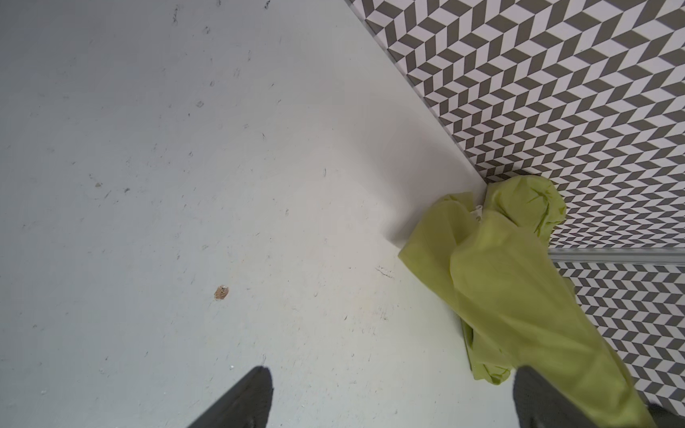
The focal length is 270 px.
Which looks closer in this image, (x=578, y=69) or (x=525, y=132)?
(x=578, y=69)

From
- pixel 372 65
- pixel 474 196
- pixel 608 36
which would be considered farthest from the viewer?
pixel 474 196

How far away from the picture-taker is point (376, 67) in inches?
18.09

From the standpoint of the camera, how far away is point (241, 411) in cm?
8.0

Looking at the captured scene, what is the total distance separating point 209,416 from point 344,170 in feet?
1.103

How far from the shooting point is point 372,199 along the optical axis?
0.414 meters

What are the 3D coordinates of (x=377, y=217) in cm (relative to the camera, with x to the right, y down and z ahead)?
(5.9, 0.7, 41.5)

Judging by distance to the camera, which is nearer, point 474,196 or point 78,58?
point 78,58

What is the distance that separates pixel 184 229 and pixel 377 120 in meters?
0.314

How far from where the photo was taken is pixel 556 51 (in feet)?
1.135

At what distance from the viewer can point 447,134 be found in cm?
55.5

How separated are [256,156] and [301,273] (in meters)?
0.132

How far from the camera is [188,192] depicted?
0.894ft

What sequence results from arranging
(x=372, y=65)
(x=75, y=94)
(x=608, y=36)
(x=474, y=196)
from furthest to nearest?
(x=474, y=196) → (x=372, y=65) → (x=608, y=36) → (x=75, y=94)

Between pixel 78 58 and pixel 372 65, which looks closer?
pixel 78 58

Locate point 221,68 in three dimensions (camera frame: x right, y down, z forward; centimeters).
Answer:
(-12.0, -13.8, 30.3)

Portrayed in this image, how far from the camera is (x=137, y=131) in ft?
0.840

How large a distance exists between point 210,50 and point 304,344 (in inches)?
12.17

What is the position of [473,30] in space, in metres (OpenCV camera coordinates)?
(0.193, -0.250, 0.377)

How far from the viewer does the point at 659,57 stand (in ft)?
0.969

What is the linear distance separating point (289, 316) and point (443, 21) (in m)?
0.432

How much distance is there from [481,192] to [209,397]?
63.8 cm

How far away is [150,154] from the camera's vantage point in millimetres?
259
